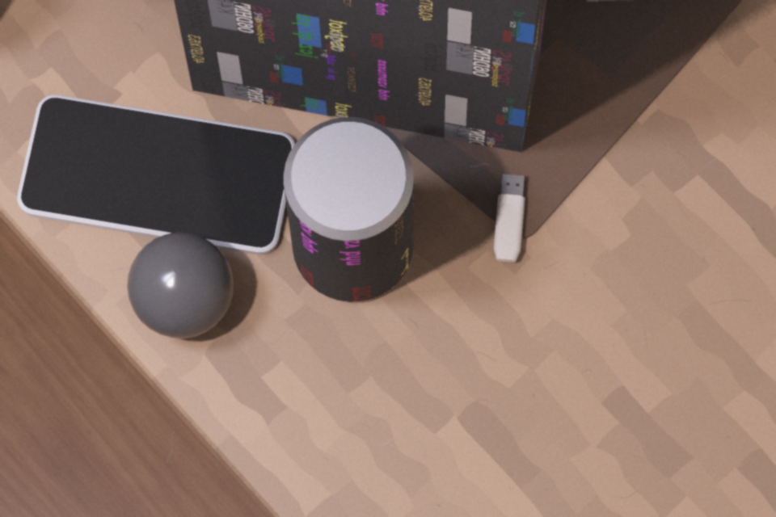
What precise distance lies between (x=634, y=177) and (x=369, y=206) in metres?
0.197

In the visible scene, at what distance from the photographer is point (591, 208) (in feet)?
5.285

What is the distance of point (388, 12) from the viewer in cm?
145.6

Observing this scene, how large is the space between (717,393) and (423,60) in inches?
9.66

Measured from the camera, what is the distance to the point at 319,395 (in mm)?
1581

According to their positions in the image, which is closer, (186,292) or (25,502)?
(186,292)

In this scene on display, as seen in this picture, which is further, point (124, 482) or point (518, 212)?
point (124, 482)

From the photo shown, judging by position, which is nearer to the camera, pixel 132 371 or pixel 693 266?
pixel 693 266

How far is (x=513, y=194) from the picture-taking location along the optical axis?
1.605 meters

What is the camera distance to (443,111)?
1.578 metres

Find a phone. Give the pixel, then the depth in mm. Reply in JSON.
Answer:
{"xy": [155, 174], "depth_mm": 1610}

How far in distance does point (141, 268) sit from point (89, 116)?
0.113 meters

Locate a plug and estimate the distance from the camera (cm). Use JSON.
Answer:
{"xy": [509, 218], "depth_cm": 159.9}

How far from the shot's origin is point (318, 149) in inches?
58.77

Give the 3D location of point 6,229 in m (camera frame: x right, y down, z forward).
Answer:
(-0.332, -0.025, 2.556)

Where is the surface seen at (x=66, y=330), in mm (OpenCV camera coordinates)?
(-276, 62, 2529)

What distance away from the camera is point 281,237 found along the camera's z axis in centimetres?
160.7

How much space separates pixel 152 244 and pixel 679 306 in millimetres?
287

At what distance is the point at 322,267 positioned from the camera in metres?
1.542
